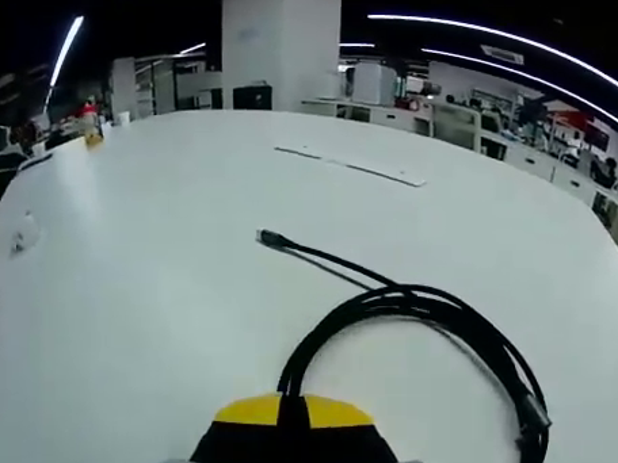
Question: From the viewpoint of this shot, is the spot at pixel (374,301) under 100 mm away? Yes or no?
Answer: No.

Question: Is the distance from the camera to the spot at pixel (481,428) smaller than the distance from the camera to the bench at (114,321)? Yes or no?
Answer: Yes.

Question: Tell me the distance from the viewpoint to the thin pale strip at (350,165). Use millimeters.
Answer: About 471 mm from the camera.

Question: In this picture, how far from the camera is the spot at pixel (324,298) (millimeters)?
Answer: It's roughly 188 mm from the lens.

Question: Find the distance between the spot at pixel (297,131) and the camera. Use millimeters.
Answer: 755 mm or so.

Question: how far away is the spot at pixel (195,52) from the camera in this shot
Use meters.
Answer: Roughly 5.681 m.

